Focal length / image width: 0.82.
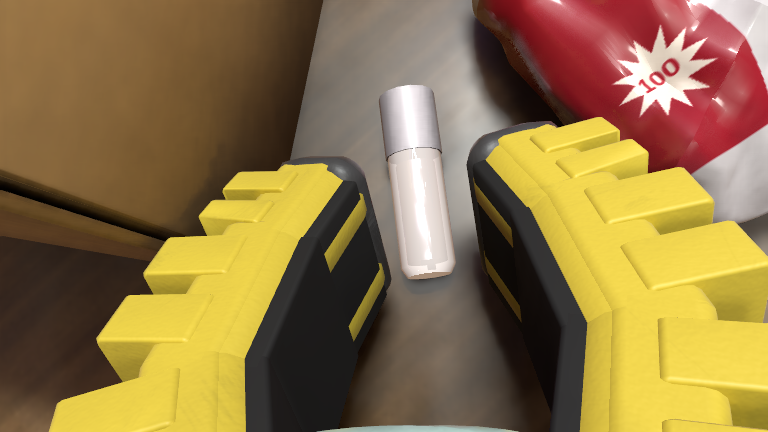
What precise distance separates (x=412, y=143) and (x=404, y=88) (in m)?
0.013

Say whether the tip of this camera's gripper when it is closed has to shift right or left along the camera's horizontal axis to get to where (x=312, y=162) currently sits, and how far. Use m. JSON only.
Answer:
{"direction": "left", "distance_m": 0.021}

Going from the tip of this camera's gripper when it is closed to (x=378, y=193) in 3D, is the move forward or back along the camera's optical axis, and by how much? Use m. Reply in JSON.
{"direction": "forward", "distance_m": 0.036}

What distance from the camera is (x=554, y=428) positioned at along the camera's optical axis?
2.57 inches

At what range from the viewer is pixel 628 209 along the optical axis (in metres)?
0.086

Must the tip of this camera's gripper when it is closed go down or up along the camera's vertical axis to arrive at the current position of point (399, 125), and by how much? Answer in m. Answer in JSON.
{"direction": "up", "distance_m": 0.025}

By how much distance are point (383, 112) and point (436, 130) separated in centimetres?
1.3

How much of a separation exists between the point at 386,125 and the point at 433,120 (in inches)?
0.43

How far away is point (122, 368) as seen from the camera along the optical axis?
3.55 inches

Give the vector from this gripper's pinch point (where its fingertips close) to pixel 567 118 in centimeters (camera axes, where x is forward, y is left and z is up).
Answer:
(0.9, -2.9, 2.4)

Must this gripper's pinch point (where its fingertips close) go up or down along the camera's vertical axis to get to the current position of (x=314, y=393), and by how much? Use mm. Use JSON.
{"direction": "down", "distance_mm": 22}

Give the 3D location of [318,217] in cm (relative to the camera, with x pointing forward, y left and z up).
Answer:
(10.6, 1.1, 0.0)

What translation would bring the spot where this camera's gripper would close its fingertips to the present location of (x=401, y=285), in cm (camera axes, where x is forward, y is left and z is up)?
(3.0, 0.4, -1.1)

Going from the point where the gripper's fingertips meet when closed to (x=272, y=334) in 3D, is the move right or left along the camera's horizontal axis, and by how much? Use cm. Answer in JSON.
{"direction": "left", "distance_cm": 2.3}

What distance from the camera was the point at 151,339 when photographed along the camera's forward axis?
8.5 cm

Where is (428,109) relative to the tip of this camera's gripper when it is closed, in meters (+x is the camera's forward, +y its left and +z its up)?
(0.027, -0.002, 0.029)

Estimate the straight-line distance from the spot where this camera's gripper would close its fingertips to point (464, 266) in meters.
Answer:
0.031

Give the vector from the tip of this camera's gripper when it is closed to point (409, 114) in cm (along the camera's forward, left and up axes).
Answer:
(2.5, 0.2, 2.8)

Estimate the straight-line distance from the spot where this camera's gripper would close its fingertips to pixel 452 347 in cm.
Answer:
3.6

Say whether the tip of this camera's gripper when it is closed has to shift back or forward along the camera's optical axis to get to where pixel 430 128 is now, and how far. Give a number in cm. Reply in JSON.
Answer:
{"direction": "forward", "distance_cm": 2.6}
